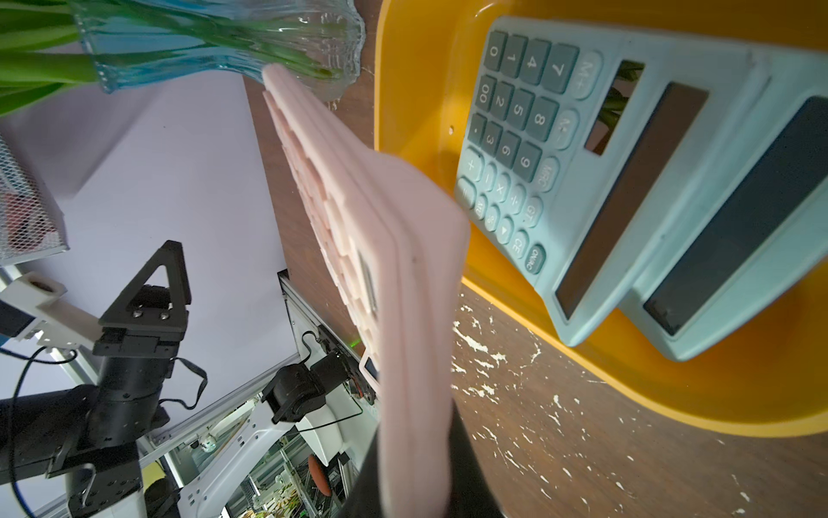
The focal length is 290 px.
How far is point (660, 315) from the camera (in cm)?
14.4
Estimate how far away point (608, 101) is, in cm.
12.2
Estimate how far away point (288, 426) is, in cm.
51.7
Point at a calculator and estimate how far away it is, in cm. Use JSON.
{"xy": [625, 128], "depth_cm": 11.3}
